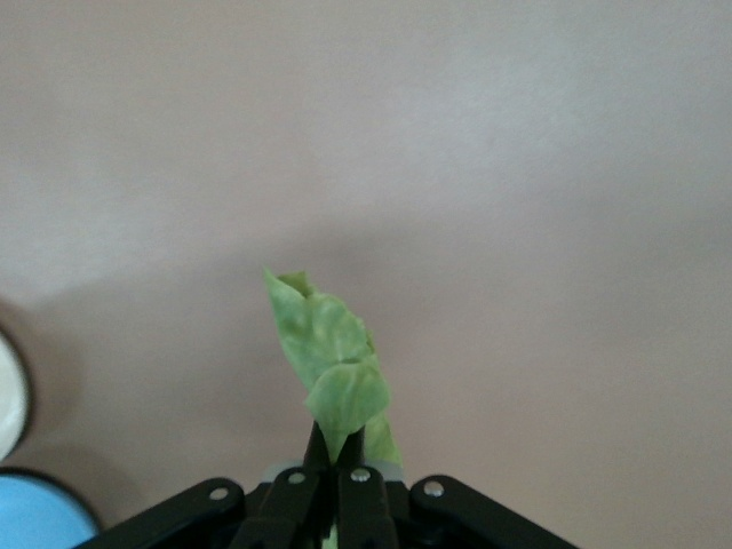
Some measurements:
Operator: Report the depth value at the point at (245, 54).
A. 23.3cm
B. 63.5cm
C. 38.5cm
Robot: C
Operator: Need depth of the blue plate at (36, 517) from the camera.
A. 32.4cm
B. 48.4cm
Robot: B
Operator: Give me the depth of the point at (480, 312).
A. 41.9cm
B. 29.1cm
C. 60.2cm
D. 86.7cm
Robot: A
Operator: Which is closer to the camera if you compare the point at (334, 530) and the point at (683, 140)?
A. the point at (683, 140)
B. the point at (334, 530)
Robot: B
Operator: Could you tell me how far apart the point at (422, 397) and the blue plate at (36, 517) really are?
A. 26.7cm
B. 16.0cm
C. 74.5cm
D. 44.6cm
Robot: D
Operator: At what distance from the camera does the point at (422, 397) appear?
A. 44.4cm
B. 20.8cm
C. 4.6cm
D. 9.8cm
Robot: A
